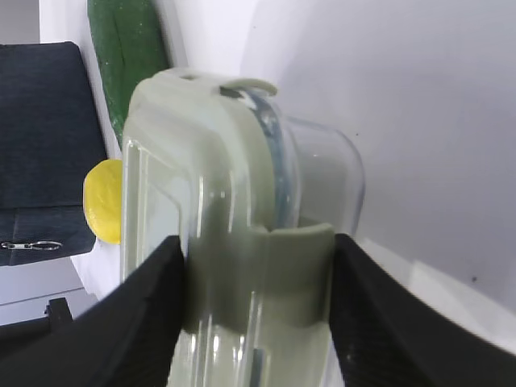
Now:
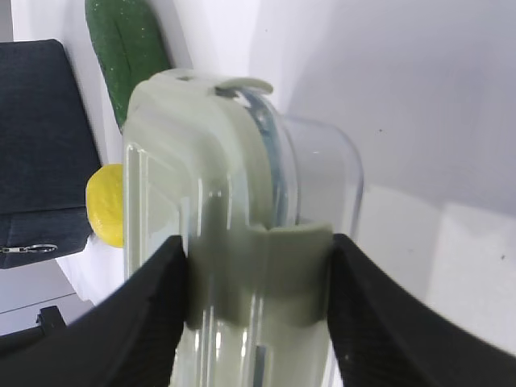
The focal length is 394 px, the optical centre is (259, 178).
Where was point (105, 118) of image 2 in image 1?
hidden
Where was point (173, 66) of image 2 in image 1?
[172, 64]
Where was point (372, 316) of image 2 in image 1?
on the gripper
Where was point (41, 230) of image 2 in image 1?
[45, 226]
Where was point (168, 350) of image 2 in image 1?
on the gripper
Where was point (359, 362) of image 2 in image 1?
on the gripper
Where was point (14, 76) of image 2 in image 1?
[28, 75]
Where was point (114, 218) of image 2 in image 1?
[109, 215]
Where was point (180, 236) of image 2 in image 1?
moved
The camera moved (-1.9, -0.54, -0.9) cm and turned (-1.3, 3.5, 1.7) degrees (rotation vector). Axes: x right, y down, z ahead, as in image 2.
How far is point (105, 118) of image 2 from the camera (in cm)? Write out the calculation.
Same point in image 1: hidden, so can't triangulate
Depth: about 39.7 cm
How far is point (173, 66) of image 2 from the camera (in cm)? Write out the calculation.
Same point in image 1: (172, 64)
Lens distortion: small
Corrected for the turn = (172, 64) rotated by (1.3, -3.5, -1.7) degrees = (142, 55)
Shift in x = 142 - 173 = -31 px
Pixels from centre = 142 - 259 = -117 px
Depth = (focal length * move right - pixels from centre * move ahead) / shift = (394 * (-1.9) - (-117) * (-0.9)) / (-31) = (-748.6 - 105.3) / (-31) = -853.9 / (-31) = 27.5 cm
